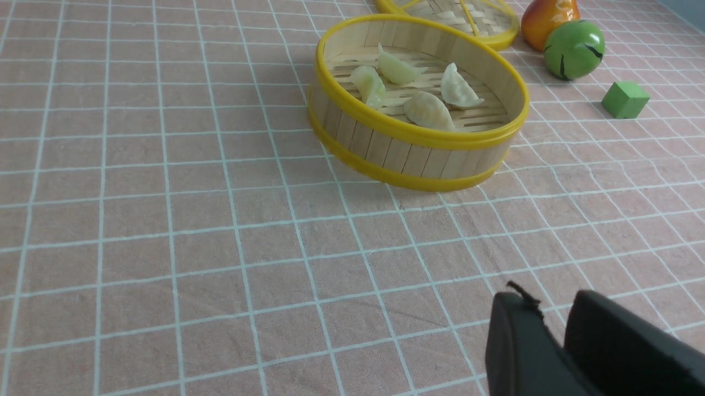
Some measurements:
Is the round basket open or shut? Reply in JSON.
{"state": "open"}
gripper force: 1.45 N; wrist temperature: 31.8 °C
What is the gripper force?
1.45 N
How long would a straight line from the lid at (457,16) to the spot at pixel (170,317) be (inches)? No need to be exact. Answer in JSON.
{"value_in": 23}
Would the lid at (457,16) be more than 19 inches from the camera in this shot? Answer in JSON.
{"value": true}
Tell me how far into the scene the spot at pixel (470,74) sits, measured from the camera. I need it in inches. No need to be exact. Answer in JSON.
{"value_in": 23}
distance camera the spot at pixel (297,204)
I need it in inches. No need to be exact. Answer in JSON.
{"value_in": 17}
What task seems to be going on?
Handling dumplings in a steamer
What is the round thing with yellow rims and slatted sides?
A steamer basket
